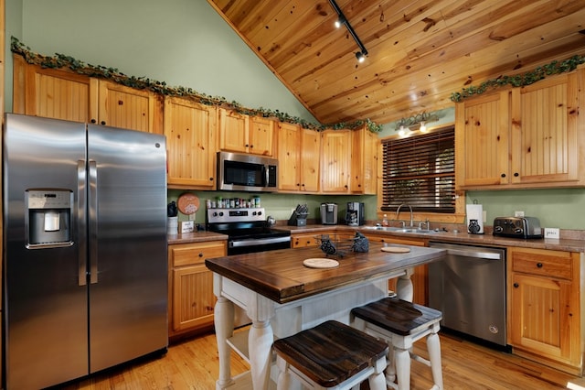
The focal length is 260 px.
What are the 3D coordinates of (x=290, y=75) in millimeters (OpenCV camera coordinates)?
(-33, -1747, 3873)

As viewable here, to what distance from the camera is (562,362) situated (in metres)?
2.00

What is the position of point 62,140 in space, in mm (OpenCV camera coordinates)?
(-1573, -372, 1810)

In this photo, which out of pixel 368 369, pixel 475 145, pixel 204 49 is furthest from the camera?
pixel 204 49

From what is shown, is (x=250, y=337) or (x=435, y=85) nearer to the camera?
(x=250, y=337)

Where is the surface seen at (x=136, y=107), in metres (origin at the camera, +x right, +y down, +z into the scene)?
(-1.50, -0.84, 2.55)

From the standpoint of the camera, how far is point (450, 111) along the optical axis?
10.6 feet

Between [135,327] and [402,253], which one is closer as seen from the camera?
[402,253]

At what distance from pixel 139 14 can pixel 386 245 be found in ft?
11.5

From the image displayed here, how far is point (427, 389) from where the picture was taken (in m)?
1.81

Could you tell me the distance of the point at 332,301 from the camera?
158cm

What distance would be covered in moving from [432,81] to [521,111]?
3.08ft

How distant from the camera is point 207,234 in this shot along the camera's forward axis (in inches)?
108

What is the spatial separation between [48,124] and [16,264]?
92 centimetres

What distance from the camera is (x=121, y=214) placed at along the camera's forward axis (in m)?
2.03

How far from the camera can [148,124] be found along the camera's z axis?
2.60 m

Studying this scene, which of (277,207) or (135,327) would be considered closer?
(135,327)

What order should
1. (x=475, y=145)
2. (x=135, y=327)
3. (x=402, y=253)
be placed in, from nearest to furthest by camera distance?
(x=402, y=253) → (x=135, y=327) → (x=475, y=145)

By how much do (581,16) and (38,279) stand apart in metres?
4.42

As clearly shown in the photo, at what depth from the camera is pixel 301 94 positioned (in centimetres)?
411

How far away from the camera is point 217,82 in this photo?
342cm

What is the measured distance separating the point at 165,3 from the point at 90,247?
9.38ft

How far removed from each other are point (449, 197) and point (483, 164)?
624mm
